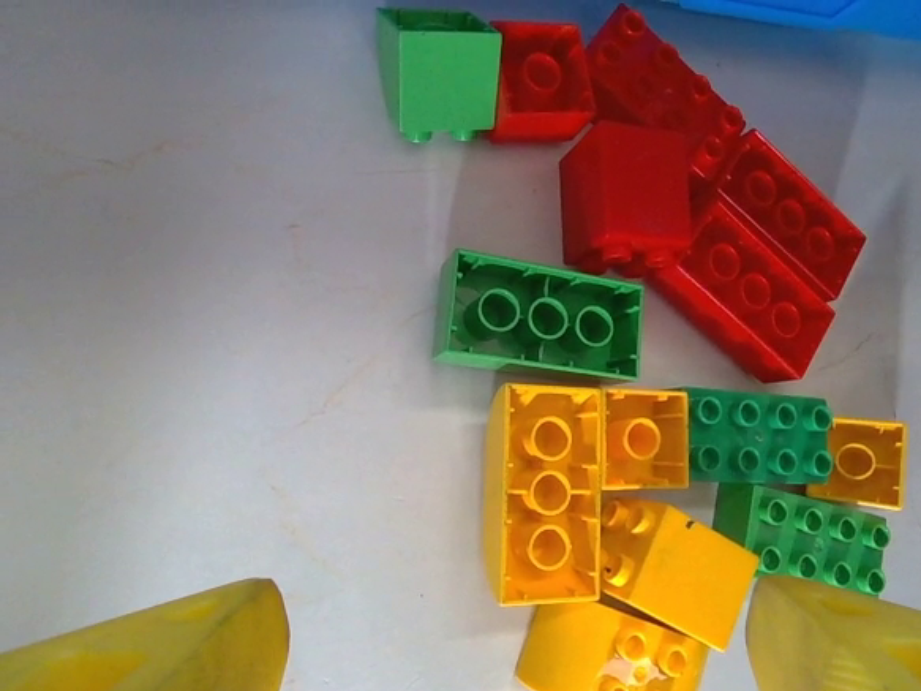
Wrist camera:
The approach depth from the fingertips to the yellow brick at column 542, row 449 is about 9.1 cm.
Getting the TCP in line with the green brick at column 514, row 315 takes 0.0 cm to the left and 0.8 cm up.
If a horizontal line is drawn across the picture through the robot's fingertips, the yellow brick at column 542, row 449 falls above it.
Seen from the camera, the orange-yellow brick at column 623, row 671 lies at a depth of 19.1 cm.
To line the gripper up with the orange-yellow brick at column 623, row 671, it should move 3.4 cm to the right and 9.2 cm down.
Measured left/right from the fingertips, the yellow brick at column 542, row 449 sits 0.9 cm to the right.
